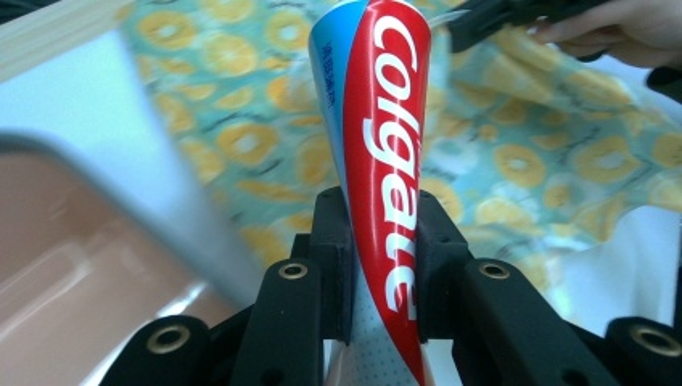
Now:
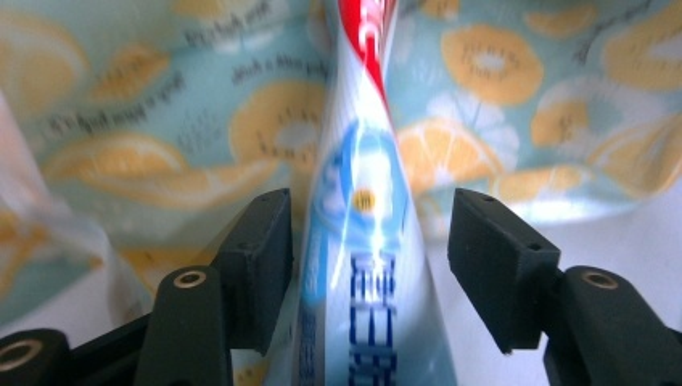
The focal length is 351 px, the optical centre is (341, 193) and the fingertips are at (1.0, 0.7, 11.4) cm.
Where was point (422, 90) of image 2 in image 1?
[486, 181]
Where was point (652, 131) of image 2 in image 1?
[599, 205]
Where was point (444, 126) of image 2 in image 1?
[500, 199]
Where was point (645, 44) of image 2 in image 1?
[595, 157]
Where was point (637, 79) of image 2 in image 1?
[591, 176]
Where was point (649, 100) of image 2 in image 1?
[597, 188]
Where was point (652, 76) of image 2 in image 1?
[599, 175]
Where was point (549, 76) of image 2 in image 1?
[548, 171]
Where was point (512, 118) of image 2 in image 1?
[533, 193]
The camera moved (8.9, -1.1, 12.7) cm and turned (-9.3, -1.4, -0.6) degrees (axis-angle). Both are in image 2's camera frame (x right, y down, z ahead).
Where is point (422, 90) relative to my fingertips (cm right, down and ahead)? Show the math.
Match in image 1: (486, 181)
Lens distortion: small
Corrected for the turn = (486, 181) rotated by (9.3, 1.4, 0.6) degrees = (499, 124)
Shift in x = 499 − 422 = 77 px
Pixels from centre = 499 − 341 = 158 px
Depth = (focal length × move right − pixels from centre × move ahead) / shift = (351 × 8.9 − 158 × 12.7) / 77 = (3123.9 − 2006.6) / 77 = 1117.3 / 77 = 14.5 cm
Right of the camera = (x − centre x) × depth / focal length = (422 − 341) × 14.5 / 351 = 3.3 cm
Down from the camera = (y − centre y) × depth / focal length = (90 − 193) × 14.5 / 351 = -4.3 cm
From the fingertips = (right, down, depth) − fingertips = (3.3, -4.3, 14.5) − (1.0, 0.7, 11.4) = (2.3, -5.0, 3.1) cm
Is that point where the fingertips would close? no
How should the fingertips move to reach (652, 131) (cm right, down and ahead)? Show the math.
Match in image 1: (599, 205)
Lens distortion: small, but the shift is too small to rely on once the turn is undone
Depth ≈ 14.0 cm
Right of the camera ≈ 12.6 cm
Down from the camera ≈ -2.5 cm
From the fingertips = (right, down, depth) − fingertips = (12.6, -2.5, 14.0) − (1.0, 0.7, 11.4) = (11.6, -3.2, 2.6) cm
Is that point where the fingertips would close? no
